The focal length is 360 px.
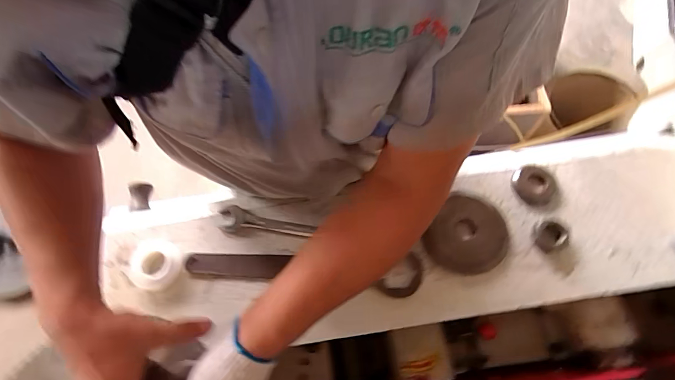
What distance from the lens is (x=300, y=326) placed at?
35.0cm

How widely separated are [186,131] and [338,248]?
17.9 centimetres

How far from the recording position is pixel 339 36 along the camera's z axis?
0.234 m

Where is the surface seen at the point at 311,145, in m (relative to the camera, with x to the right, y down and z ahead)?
(-0.023, -0.039, 0.312)

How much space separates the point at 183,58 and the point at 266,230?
1.108ft

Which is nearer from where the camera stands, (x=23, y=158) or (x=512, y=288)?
(x=23, y=158)

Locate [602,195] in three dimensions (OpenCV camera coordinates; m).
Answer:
(0.423, 0.008, 0.569)

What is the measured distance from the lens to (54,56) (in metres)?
0.245

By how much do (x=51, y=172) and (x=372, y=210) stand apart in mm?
335

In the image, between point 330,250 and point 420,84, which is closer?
point 420,84

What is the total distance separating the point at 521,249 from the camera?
0.532 metres

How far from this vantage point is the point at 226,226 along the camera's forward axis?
1.805 feet

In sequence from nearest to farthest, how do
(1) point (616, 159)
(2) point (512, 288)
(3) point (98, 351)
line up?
(3) point (98, 351), (2) point (512, 288), (1) point (616, 159)

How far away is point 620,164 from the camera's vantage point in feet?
1.954

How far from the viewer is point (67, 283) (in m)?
0.349

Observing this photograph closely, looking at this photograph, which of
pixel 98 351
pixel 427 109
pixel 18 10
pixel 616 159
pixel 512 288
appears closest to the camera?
pixel 18 10

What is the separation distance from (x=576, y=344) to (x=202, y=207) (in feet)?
2.716

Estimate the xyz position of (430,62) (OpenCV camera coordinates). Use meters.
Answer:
(0.064, -0.088, 0.247)

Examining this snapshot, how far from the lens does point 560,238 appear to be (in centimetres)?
51.8

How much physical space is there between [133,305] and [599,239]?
0.696 meters

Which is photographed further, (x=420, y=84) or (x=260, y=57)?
(x=420, y=84)

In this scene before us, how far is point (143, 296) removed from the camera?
52.1 cm

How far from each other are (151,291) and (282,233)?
20.5 centimetres
